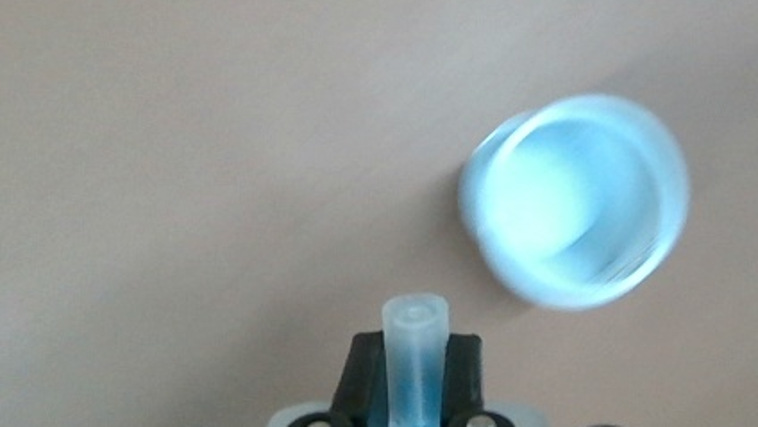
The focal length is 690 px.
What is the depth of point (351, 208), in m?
0.39
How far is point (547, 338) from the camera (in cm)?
40.2
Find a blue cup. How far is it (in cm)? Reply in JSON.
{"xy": [574, 199], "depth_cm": 39.6}
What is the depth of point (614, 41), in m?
0.41
